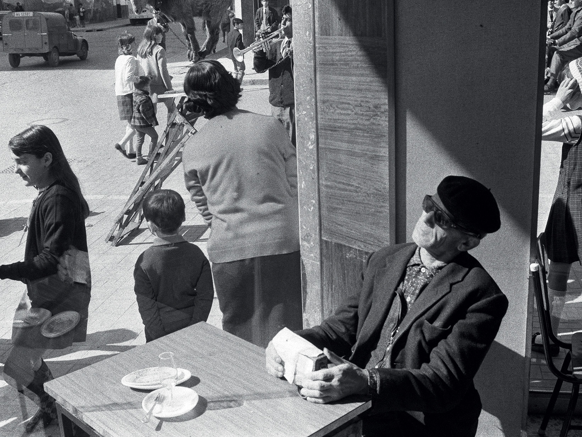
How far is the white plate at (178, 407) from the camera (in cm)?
209.4
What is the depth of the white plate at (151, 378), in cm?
225.8
